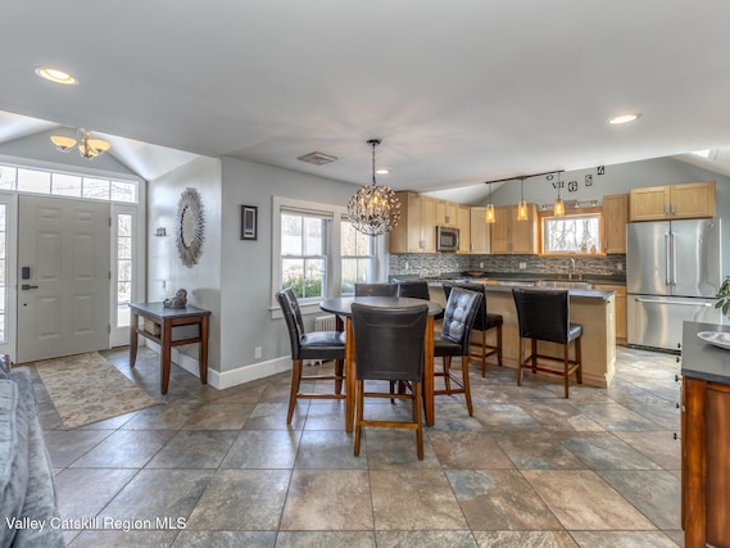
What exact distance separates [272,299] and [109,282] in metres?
2.64

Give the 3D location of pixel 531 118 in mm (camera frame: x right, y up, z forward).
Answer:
(1207, 1129, 2605)

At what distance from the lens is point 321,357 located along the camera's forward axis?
2760 millimetres

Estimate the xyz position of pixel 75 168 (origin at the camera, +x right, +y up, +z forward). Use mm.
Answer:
(-3673, 1333, 4393)

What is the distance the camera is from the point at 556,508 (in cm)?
182

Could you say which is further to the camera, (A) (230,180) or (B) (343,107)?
(A) (230,180)

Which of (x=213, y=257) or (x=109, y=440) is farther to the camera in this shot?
(x=213, y=257)

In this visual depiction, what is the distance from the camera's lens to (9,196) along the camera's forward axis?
3.97 metres

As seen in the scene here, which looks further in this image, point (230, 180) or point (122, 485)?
point (230, 180)

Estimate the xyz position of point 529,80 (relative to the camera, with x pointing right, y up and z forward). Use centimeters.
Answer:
(93, 111, 205)

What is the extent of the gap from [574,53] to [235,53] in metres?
1.68

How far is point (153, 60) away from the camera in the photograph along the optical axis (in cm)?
179

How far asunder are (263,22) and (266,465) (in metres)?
2.35

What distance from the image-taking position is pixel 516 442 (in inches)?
97.5

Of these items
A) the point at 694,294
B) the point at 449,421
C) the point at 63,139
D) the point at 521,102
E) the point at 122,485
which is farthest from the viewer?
the point at 694,294

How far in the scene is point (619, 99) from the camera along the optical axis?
7.51ft

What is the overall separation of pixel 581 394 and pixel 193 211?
14.2 feet

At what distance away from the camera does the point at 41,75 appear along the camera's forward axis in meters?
1.90

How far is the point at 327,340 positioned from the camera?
2902 millimetres

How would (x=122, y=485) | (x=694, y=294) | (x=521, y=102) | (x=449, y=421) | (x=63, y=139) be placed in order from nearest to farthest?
(x=122, y=485), (x=521, y=102), (x=449, y=421), (x=63, y=139), (x=694, y=294)

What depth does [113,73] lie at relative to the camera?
6.27ft

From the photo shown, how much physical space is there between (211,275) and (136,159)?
224 cm

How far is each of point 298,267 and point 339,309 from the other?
169cm
